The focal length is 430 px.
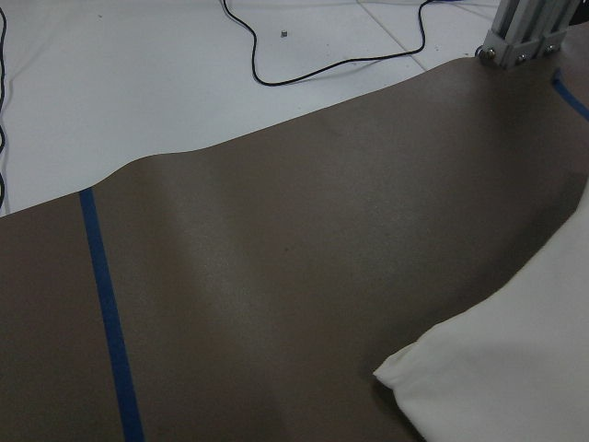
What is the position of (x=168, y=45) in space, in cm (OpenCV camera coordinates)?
(-18.1, -25.5, 61.3)

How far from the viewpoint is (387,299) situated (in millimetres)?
271

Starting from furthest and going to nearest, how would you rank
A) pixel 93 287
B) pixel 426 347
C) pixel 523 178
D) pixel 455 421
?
pixel 523 178
pixel 93 287
pixel 426 347
pixel 455 421

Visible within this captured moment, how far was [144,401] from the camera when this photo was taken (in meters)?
0.243

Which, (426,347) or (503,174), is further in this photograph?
(503,174)

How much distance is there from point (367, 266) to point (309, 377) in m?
0.081

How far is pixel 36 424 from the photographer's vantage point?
9.38 inches

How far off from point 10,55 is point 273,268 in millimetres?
581

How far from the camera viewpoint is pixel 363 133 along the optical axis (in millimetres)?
352

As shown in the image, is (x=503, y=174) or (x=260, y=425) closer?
(x=260, y=425)

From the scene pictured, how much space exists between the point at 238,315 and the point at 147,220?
0.339 feet

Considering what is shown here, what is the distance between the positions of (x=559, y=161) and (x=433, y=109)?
105 mm

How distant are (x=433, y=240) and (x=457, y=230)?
0.020 metres

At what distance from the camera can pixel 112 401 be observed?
9.59 inches

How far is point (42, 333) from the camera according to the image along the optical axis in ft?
0.880

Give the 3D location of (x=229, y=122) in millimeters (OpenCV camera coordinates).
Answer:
(-80, -124, 522)

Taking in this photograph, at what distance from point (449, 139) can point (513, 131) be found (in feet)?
0.176

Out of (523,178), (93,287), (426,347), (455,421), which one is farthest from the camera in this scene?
(523,178)

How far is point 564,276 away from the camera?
0.896 ft

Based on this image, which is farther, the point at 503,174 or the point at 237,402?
the point at 503,174

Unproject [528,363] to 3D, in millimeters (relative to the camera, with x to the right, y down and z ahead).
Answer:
(133, 80, 244)

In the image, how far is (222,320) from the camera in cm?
26.8

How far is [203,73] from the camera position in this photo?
57.7 centimetres
